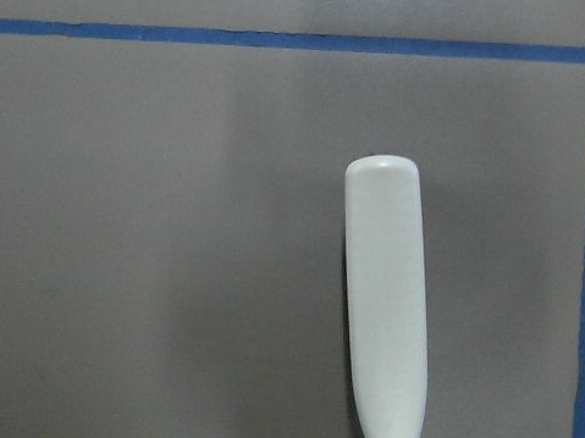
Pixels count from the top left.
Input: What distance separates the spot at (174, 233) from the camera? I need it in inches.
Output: Roughly 14.2 inches from the viewpoint.
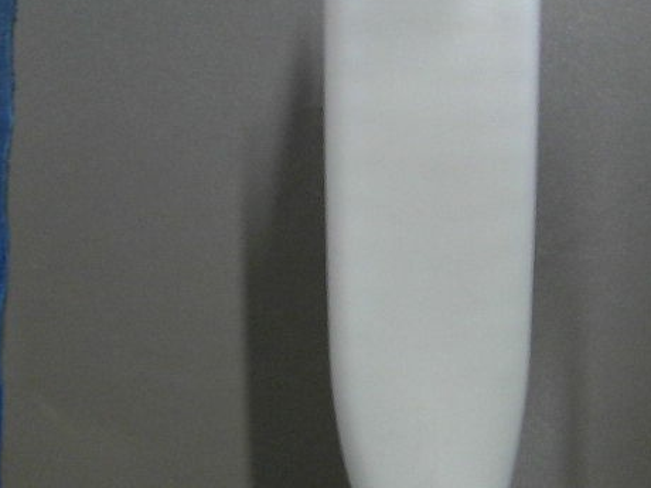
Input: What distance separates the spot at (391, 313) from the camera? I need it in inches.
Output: Roughly 4.6 inches from the viewpoint.
